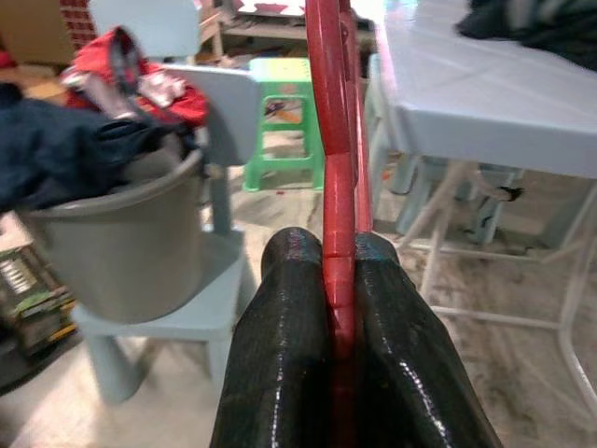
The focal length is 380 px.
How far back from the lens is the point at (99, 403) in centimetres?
85.1 centimeters
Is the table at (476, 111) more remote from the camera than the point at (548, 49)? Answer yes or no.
No
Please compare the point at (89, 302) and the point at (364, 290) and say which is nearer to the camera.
The point at (364, 290)
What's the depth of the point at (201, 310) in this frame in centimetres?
70.5 centimeters
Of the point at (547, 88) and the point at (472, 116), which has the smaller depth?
The point at (472, 116)
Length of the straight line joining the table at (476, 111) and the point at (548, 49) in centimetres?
29.9 centimeters
